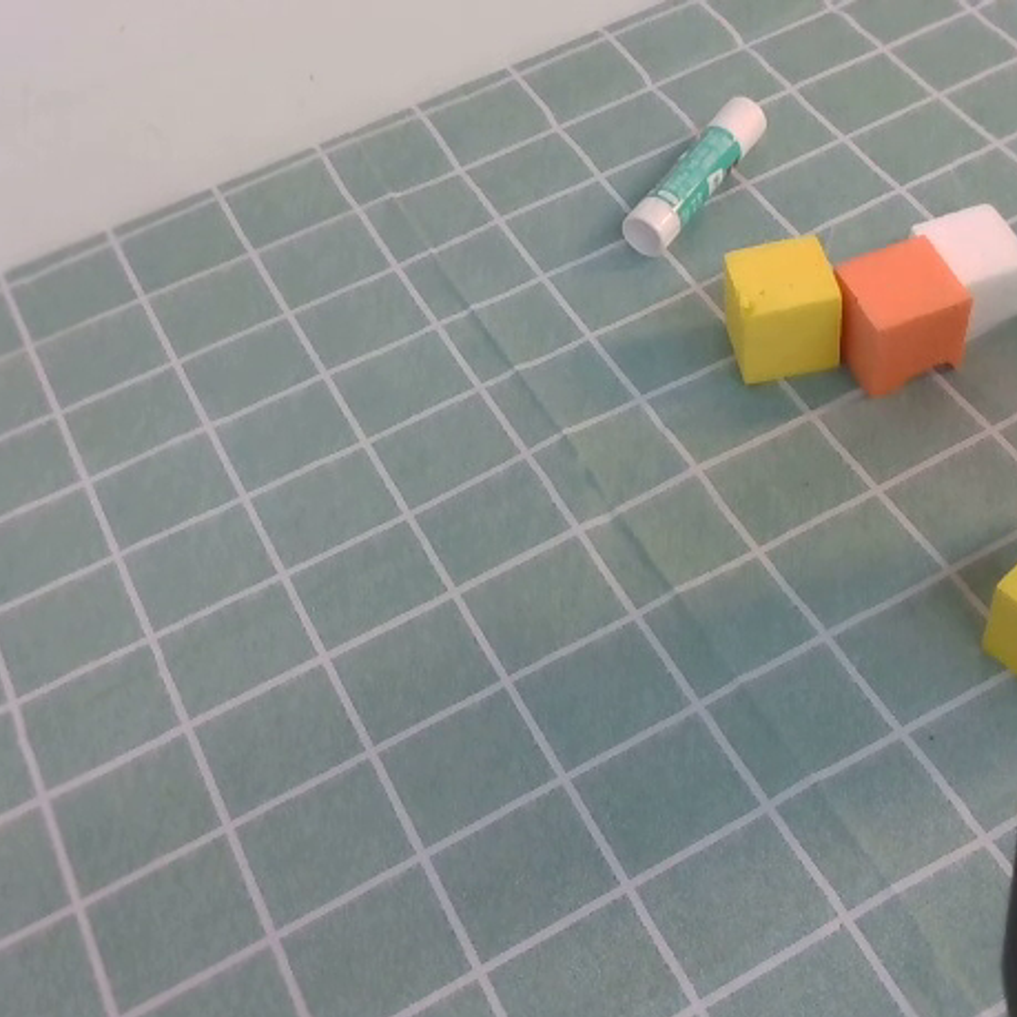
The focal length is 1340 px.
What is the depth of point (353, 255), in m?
0.550
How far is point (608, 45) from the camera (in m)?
0.615
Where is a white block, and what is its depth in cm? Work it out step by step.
Pixel: (973, 238)
Opposite edges: (956, 213), (1010, 315)
Size in the image = √((1010 − 956)² + (315 − 213)²) = 115 px
Actual size ≈ 4.2 cm
Distance = focal length × actual size / size in the image = 1340 × 4.2 / 115 = 48.9 cm
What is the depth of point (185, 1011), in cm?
37.6
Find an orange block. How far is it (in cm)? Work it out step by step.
Pixel: (905, 304)
Opposite edges: (843, 336), (965, 289)
Size in the image = √((965 − 843)² + (336 − 289)²) = 131 px
Actual size ≈ 4.3 cm
Distance = focal length × actual size / size in the image = 1340 × 4.3 / 131 = 44.0 cm
